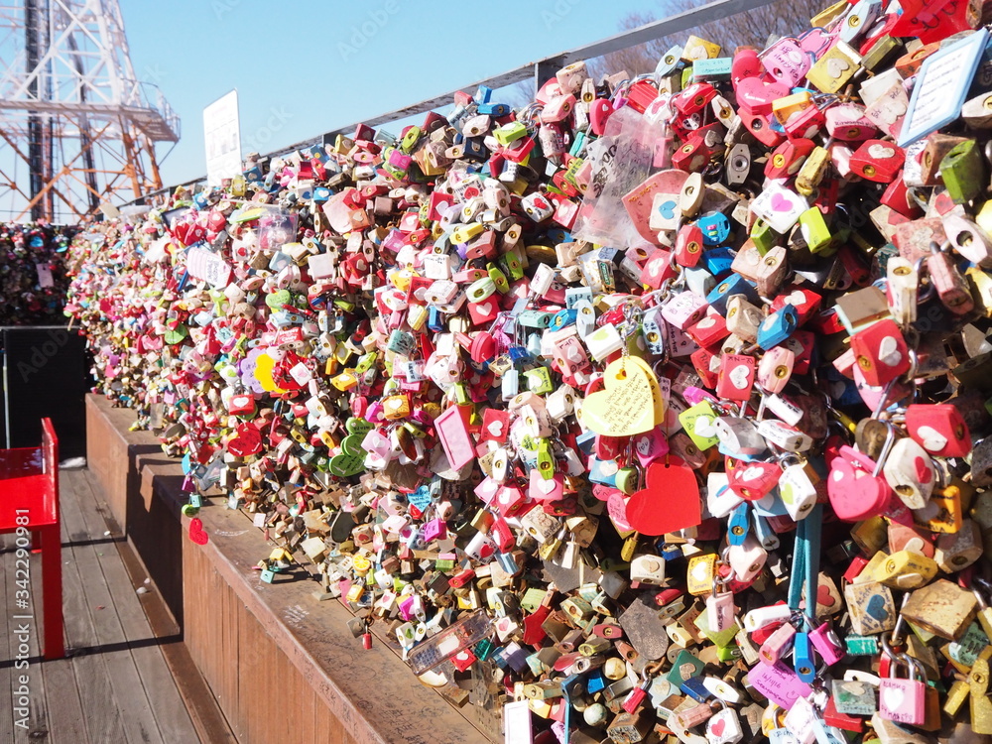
From where the picture was taken, the red heart tag at pixel (x=666, y=499) is about 95.7 cm away.
Between the yellow heart tag at pixel (x=625, y=401) and the white card with writing at pixel (x=941, y=87), the greater distance from the camera belongs to the yellow heart tag.
The real-world width of the pink padlock at pixel (x=858, y=485) is close to 5.3 cm.
The span of the padlock at pixel (x=903, y=695) from edge to edge is 3.7 cm.
